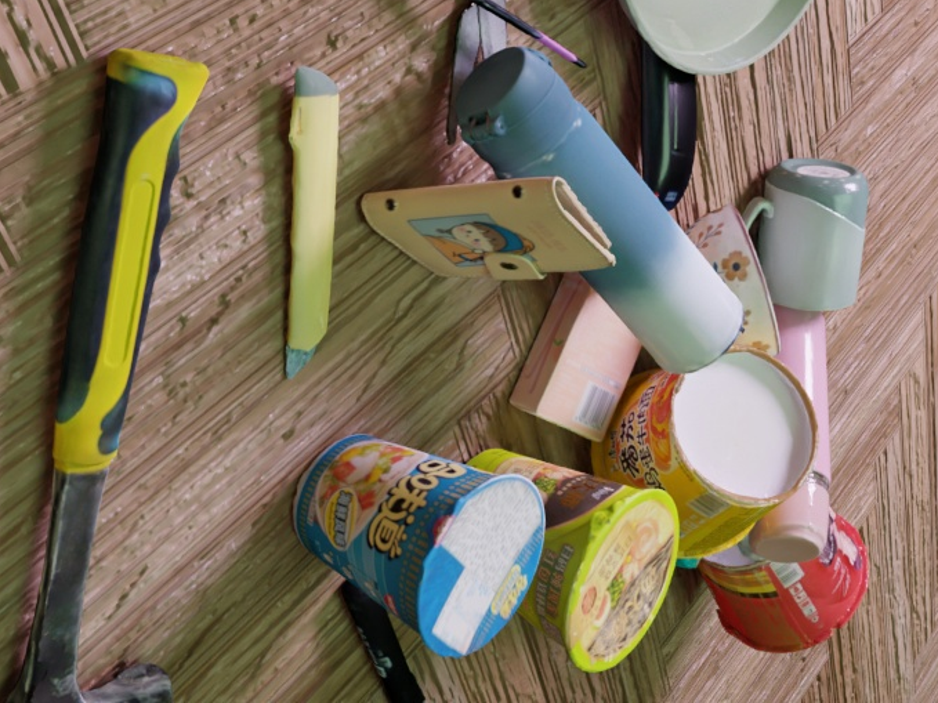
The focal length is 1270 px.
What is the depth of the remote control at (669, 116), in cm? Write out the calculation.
Edge pixels: (669, 65), (669, 211)
Actual size across the view ≈ 9.7 cm
Size in pixels = 211 - 65 = 146 px
Depth = focal length * actual size / size in pixels = 1270 * 9.7 / 146 = 84.4 cm
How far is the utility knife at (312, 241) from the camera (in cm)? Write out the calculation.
Edge pixels: (308, 66), (304, 366)
Actual size across the view ≈ 15.0 cm
Size in pixels = sqrt((308 - 304)^2 + (366 - 66)^2) = 300 px
Depth = focal length * actual size / size in pixels = 1270 * 15.0 / 300 = 63.5 cm
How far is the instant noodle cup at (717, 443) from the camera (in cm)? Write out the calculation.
Edge pixels: (622, 483), (762, 353)
Actual size across the view ≈ 13.0 cm
Size in pixels = sqrt((762 - 622)^2 + (483 - 353)^2) = 191 px
Depth = focal length * actual size / size in pixels = 1270 * 13.0 / 191 = 86.4 cm
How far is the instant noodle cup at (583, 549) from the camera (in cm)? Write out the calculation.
Edge pixels: (579, 470), (580, 669)
Actual size across the view ≈ 12.2 cm
Size in pixels = sqrt((580 - 579)^2 + (669 - 470)^2) = 199 px
Depth = focal length * actual size / size in pixels = 1270 * 12.2 / 199 = 77.9 cm
